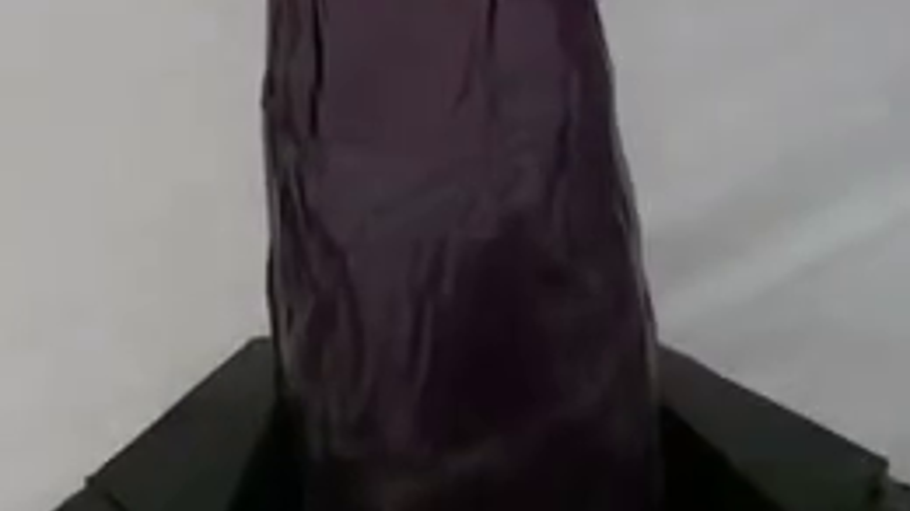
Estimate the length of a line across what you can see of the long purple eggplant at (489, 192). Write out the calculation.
Real size ≈ 2.7 cm
Opposite edges: (271, 204), (628, 185)
Size in the image = √((628 − 271)² + (204 − 185)²) = 358 px
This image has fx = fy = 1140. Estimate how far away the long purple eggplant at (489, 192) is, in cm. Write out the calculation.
Distance = focal length × real size ÷ size in the image = 1140 × 2.7 ÷ 358 = 8.6 cm
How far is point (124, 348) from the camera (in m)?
0.14
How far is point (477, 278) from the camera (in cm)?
8.1
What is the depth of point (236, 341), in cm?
13.8
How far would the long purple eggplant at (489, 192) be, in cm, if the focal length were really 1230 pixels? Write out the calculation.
Distance = focal length × real size ÷ size in the image = 1230 × 2.7 ÷ 358 = 9.3 cm
